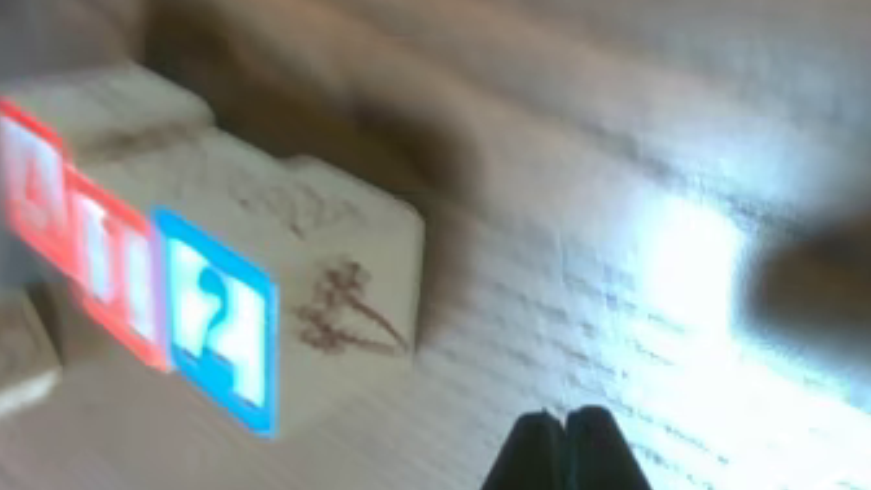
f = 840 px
[INFO] the wooden block at x=286, y=276 - width: 42mm.
[INFO] the wooden block at x=286, y=276 z-depth: 119mm.
